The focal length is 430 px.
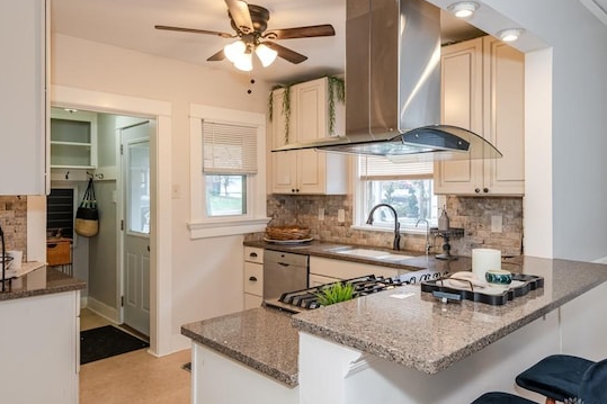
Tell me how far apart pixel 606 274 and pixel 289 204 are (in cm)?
318

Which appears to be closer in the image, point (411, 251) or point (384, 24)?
point (384, 24)

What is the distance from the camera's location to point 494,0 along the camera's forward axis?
1.73 meters

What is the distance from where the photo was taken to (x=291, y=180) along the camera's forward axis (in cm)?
434

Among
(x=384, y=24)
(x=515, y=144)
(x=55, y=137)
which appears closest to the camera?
(x=384, y=24)

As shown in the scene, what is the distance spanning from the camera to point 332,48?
3.42 m

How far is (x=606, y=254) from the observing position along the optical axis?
2.86 metres

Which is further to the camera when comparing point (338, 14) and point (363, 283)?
point (338, 14)

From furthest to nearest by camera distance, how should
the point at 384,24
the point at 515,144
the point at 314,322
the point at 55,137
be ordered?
the point at 55,137 > the point at 515,144 > the point at 384,24 > the point at 314,322

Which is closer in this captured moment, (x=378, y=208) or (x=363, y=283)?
(x=363, y=283)

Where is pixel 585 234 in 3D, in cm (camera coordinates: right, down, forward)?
(174, 20, 259)

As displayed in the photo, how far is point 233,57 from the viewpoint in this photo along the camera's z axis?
2561 mm

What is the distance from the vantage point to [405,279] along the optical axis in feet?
7.55

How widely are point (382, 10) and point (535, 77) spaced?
1.00 m

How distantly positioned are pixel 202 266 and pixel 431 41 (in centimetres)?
286

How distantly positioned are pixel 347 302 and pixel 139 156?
143 inches

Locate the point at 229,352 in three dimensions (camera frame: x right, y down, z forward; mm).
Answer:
(-259, 530, 1538)

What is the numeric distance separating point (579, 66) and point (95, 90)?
3.35 meters

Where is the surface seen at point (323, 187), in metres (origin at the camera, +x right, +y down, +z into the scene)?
(0.19, -0.14, 4.03)

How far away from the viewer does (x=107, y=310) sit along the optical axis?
4943 mm

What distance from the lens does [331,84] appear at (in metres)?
3.98

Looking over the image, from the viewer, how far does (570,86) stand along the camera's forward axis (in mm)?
2405

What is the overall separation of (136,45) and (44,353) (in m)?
2.31
